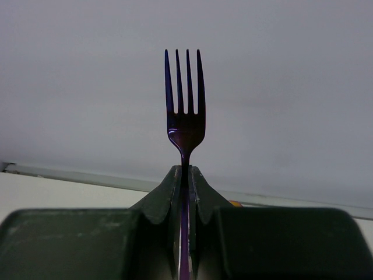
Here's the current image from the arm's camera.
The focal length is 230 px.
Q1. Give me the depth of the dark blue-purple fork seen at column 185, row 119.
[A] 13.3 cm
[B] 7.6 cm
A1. [A]

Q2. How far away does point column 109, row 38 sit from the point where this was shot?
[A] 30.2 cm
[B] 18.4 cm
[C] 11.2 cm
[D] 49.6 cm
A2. [A]

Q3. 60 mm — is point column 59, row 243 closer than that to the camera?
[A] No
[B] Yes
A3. [B]

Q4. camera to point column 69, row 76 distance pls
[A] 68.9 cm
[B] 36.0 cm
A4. [B]

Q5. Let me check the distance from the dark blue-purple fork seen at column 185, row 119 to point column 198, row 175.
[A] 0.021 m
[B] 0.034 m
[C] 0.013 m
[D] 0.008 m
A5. [B]

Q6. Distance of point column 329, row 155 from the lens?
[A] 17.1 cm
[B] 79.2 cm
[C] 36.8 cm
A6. [C]

